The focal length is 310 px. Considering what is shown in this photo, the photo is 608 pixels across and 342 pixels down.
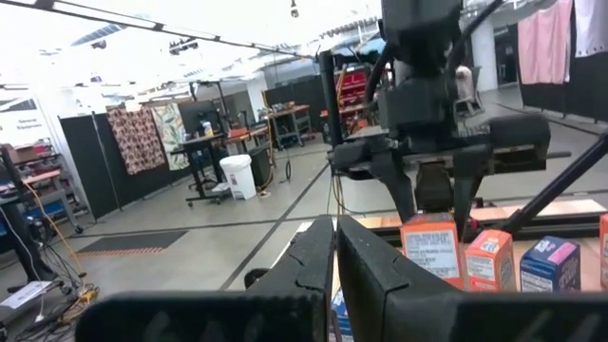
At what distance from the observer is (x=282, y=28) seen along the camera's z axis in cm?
518.8

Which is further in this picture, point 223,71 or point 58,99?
point 223,71

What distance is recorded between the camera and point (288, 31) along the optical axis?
206.09 inches

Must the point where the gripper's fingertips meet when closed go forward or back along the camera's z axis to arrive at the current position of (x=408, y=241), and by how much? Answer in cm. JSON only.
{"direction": "forward", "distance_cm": 14.1}

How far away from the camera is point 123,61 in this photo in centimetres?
504.0

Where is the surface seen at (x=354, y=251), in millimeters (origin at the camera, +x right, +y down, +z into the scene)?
(12, 20, 78)

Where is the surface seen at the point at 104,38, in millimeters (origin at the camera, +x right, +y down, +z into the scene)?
(-3200, -2139, 4807)

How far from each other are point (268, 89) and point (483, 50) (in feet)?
12.452

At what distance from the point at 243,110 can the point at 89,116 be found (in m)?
2.400

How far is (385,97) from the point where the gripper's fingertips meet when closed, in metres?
0.184

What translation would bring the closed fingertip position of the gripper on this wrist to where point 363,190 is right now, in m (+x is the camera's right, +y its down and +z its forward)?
(0.691, 0.186, 3.704)

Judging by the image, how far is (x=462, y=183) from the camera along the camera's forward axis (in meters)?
0.265

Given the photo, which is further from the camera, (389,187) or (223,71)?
(223,71)

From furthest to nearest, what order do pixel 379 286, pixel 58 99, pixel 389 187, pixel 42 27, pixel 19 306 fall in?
pixel 58 99, pixel 42 27, pixel 19 306, pixel 389 187, pixel 379 286

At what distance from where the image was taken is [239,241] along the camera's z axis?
3.106 meters

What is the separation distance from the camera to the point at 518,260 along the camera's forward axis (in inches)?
23.18

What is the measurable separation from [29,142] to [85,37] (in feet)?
5.841

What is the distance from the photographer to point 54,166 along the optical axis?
4.410 m

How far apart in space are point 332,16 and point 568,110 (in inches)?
168.84

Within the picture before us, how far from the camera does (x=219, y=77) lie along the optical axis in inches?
220.41

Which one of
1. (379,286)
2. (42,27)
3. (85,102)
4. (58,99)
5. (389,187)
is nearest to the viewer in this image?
(379,286)

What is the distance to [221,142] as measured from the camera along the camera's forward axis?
4759mm

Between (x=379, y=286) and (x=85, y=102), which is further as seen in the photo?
(x=85, y=102)

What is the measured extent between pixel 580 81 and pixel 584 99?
0.943ft

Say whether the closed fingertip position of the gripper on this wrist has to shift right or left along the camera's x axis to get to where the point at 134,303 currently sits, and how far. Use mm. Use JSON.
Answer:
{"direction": "left", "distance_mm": 30}

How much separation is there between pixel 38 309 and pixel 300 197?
2.735 m

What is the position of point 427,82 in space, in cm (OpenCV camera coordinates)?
(9.8, -7.4, 24.8)
